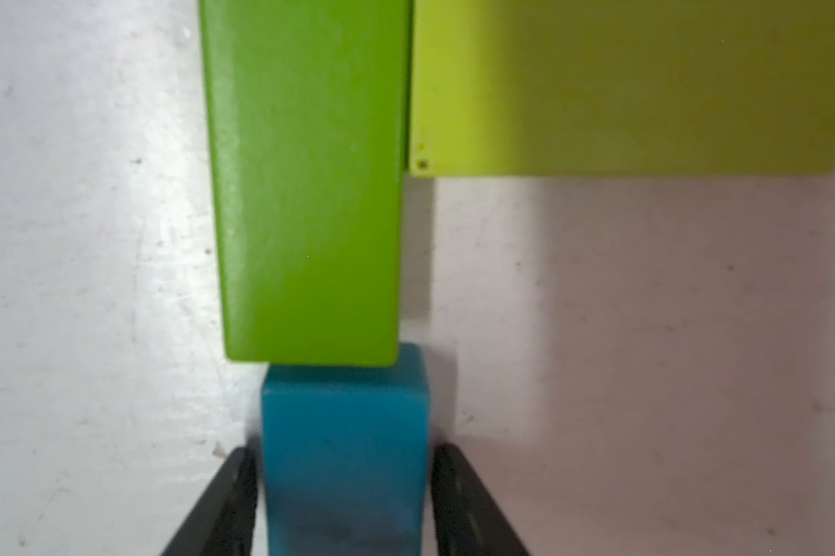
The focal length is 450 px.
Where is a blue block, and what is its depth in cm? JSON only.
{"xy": [344, 405], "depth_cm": 7.7}
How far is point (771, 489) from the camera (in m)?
0.096
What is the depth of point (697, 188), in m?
0.080
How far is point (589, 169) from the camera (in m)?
0.067
